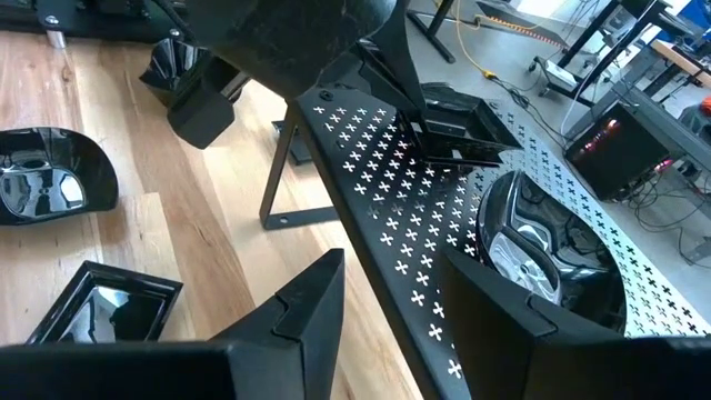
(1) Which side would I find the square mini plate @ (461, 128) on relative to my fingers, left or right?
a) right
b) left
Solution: a
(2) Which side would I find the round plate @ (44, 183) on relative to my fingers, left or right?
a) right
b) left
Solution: b
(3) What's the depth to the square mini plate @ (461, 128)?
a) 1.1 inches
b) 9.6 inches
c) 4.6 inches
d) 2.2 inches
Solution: b
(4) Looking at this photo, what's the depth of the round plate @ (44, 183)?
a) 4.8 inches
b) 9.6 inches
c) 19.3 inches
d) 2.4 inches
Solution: b
